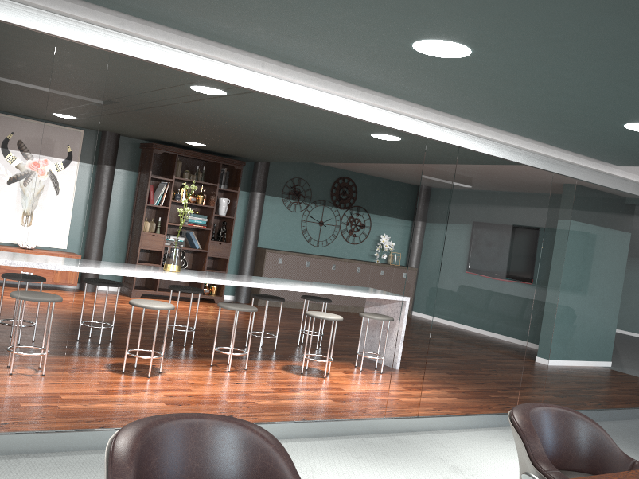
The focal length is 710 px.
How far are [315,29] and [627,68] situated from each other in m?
1.28

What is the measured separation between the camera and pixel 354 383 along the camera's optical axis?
582 cm

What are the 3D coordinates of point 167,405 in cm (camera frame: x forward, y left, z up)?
(435, 93, -102)

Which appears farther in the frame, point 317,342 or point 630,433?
point 317,342

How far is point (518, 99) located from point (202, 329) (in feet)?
15.2

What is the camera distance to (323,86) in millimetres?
3843

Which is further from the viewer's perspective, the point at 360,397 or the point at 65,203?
the point at 360,397

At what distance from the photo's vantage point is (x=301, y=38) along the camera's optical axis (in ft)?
10.3

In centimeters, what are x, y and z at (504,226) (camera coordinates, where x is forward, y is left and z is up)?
(490, -129, 9)

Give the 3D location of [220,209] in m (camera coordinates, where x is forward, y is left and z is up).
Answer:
(9.75, 1.37, 0.41)

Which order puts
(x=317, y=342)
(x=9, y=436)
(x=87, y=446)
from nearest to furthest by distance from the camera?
(x=9, y=436)
(x=87, y=446)
(x=317, y=342)

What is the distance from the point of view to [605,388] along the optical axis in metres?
5.78

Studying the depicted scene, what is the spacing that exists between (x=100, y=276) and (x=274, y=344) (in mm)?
3258

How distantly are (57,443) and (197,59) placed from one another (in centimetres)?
195

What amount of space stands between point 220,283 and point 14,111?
8.96 ft

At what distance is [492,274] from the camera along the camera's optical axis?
4872 mm

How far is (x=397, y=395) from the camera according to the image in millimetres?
4501

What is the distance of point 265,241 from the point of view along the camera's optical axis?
34.7 feet

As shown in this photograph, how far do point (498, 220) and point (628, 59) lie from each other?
223cm

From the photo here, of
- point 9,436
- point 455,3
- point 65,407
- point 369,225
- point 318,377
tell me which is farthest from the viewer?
point 369,225

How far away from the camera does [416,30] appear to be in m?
2.76

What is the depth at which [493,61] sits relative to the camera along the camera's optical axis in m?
3.03

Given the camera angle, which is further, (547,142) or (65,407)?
(547,142)
